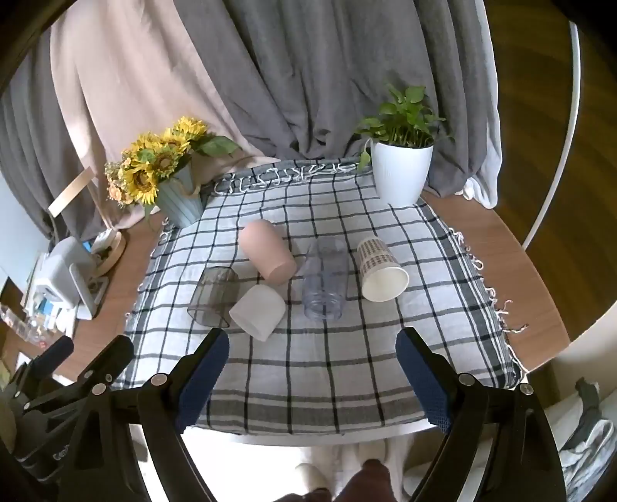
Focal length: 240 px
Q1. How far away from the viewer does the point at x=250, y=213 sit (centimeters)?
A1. 55.4

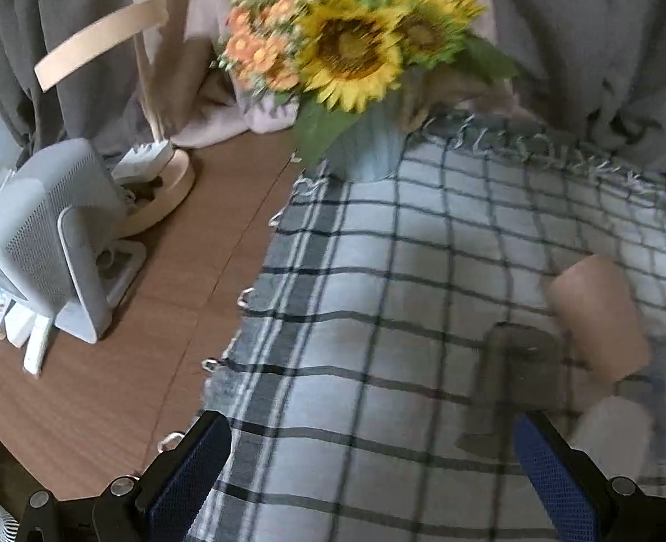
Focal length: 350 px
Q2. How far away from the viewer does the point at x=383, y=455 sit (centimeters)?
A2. 22.5

